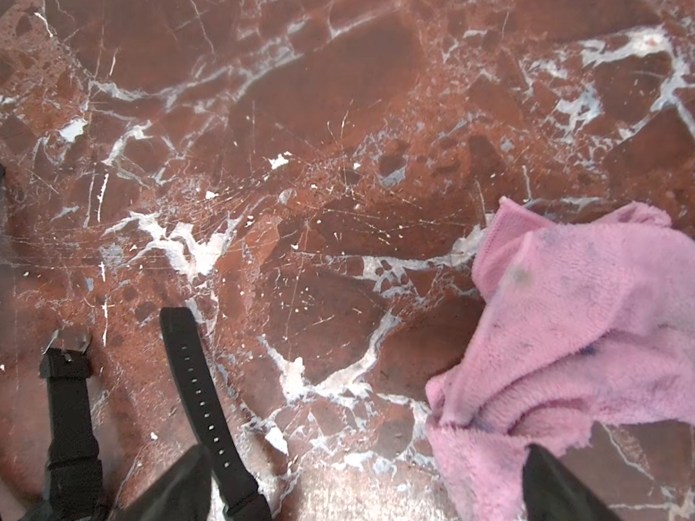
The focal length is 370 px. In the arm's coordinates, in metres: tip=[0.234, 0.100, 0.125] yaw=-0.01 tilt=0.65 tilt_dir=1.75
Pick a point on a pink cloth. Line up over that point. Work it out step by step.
Pink cloth: pixel (617, 334)
Where the gripper would land: (394, 384)
Gap right in the image ≈ 0.112 m
Gap up in the image ≈ 0.029 m
Image right, in the arm's axes = (cos(yaw), sin(yaw)) = (cos(-0.01), sin(-0.01)) = (1.000, -0.010)
Image up, in the arm's axes = (-sin(yaw), cos(yaw)) = (0.010, 1.000)
Move = gap right × image right + gap up × image up = 0.112 × (1.000, -0.010) + 0.029 × (0.010, 1.000) = (0.112, 0.028) m
Target = tip + move = (0.234, 0.100) + (0.112, 0.028) = (0.346, 0.128) m
Distance to move = √(0.112² + 0.028²) = 0.115 m
Lined up to begin with (within 0.02 m)? 0.115 ≥ 0.02, so no
